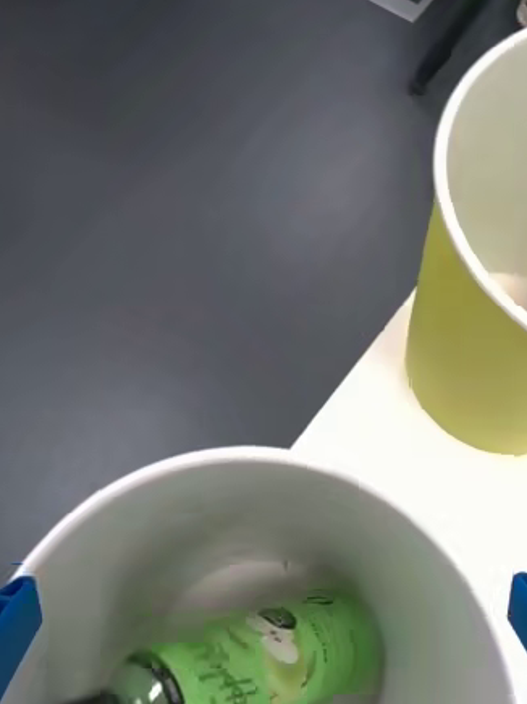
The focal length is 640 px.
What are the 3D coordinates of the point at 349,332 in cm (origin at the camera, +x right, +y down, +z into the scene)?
(18.2, -3.9, 134.5)

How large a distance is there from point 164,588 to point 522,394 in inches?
9.84

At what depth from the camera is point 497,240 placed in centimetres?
48.3

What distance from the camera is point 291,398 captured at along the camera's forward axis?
129.3 centimetres

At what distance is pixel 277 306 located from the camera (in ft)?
4.500

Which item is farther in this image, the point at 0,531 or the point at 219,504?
the point at 0,531

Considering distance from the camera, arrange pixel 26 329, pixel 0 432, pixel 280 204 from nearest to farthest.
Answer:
pixel 0 432, pixel 26 329, pixel 280 204

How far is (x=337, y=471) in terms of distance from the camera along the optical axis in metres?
0.250

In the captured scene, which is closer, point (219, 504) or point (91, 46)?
point (219, 504)

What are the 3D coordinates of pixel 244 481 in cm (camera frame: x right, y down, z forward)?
(-0.8, 5.8, 28.0)

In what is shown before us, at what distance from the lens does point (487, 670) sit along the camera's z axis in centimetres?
23.4

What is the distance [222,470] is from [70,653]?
123 mm

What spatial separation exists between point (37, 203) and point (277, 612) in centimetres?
131.7

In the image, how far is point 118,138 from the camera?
155.3 centimetres

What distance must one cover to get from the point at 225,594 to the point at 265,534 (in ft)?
0.263

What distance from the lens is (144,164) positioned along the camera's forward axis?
1.520 metres

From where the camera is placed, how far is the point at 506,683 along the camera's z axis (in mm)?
221

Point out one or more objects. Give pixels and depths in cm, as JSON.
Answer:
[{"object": "plastic bottle", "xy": [225, 680], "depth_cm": 33.0}]
